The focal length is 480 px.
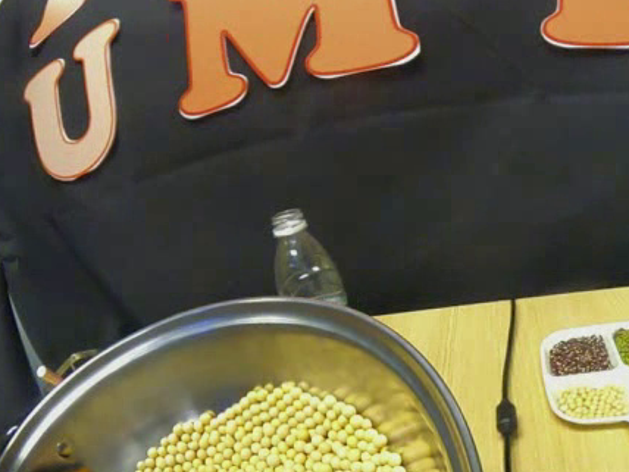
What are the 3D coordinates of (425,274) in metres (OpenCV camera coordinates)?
(0.160, 0.062, 0.663)

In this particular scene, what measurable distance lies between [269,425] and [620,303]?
1.470 feet

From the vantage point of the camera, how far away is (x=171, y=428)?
0.25 m

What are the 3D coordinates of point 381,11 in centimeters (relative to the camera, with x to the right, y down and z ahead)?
(4.6, -33.4, 55.5)

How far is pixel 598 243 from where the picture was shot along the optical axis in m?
0.56

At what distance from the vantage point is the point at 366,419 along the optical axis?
0.21 m

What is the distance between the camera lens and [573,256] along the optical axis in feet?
1.89

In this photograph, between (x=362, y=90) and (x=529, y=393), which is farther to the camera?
(x=362, y=90)

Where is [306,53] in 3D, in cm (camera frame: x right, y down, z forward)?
(-3.8, -27.8, 60.5)

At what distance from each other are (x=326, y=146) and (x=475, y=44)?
241 mm

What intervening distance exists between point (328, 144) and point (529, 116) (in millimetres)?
265

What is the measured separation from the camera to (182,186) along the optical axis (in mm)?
739

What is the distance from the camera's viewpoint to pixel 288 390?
0.24 metres

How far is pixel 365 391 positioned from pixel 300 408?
0.155ft

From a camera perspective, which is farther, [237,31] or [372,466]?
[237,31]

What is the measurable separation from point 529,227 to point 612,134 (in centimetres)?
18.2

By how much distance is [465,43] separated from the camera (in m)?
0.54

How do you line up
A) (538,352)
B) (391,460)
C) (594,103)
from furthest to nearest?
1. (594,103)
2. (538,352)
3. (391,460)

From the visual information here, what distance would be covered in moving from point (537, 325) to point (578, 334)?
0.06 meters

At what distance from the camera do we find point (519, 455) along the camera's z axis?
0.30 m

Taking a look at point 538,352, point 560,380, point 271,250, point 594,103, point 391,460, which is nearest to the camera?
point 391,460

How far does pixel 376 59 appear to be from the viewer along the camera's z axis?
58.0 centimetres
